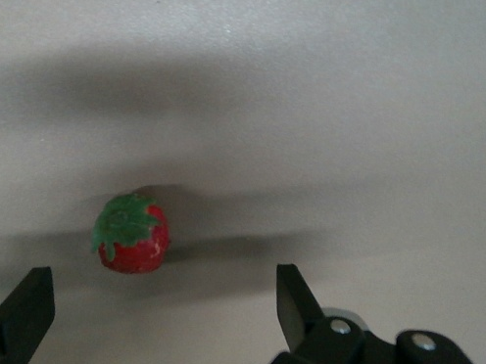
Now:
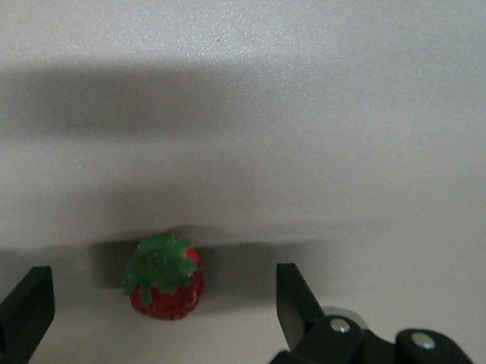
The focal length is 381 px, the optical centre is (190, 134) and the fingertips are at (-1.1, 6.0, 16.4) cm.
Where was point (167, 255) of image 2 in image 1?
[128, 213]
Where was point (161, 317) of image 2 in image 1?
[126, 271]
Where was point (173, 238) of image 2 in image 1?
[136, 197]
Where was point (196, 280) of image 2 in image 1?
[158, 234]
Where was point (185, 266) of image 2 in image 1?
[146, 221]
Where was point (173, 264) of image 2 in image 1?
[134, 220]
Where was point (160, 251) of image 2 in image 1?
[122, 210]
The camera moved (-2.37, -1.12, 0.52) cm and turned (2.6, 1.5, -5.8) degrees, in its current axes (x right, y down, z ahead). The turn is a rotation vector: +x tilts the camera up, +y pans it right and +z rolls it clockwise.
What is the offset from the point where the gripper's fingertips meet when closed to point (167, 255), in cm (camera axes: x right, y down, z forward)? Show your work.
In image 1: (128, 213)
Lens distortion: small
With the camera's turn undone = (128, 213) rotated by (-2.6, -1.5, 5.8) degrees = (108, 224)
Shift in x = 108 - 167 = -59 px
Pixels from centre = 108 - 190 = -82 px
Depth = (focal length * move right - pixels from centre * move ahead) / shift = (381 * (-2.37) - (-82) * 0.52) / (-59) = (-902.97 - (-42.64)) / (-59) = -860.33 / (-59) = 14.6 cm
Right of the camera = (x - centre x) * depth / focal length = (167 - 190) * 14.6 / 381 = -0.9 cm
Down from the camera = (y - centre y) * depth / focal length = (255 - 134) * 14.6 / 381 = 4.6 cm
From the fingertips = (right, down, depth) - fingertips = (-0.9, 4.6, 14.6) - (-1.1, 6.0, 16.4) = (0.2, -1.4, -1.8) cm
Between the fingers? maybe
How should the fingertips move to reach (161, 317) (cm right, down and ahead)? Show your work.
In image 1: (126, 271)
Lens distortion: small
With the camera's turn undone = (126, 271) rotated by (-2.6, -1.5, 5.8) degrees = (100, 284)
Shift in x = 100 - 161 = -61 px
Pixels from centre = 100 - 190 = -90 px
Depth = (focal length * move right - pixels from centre * move ahead) / shift = (381 * (-2.37) - (-90) * 0.52) / (-61) = (-902.97 - (-46.8)) / (-61) = -856.17 / (-61) = 14.0 cm
Right of the camera = (x - centre x) * depth / focal length = (161 - 190) * 14.0 / 381 = -1.1 cm
Down from the camera = (y - centre y) * depth / focal length = (317 - 134) * 14.0 / 381 = 6.7 cm
From the fingertips = (right, down, depth) - fingertips = (-1.1, 6.7, 14.0) - (-1.1, 6.0, 16.4) = (0.0, 0.7, -2.4) cm
Between the fingers? yes
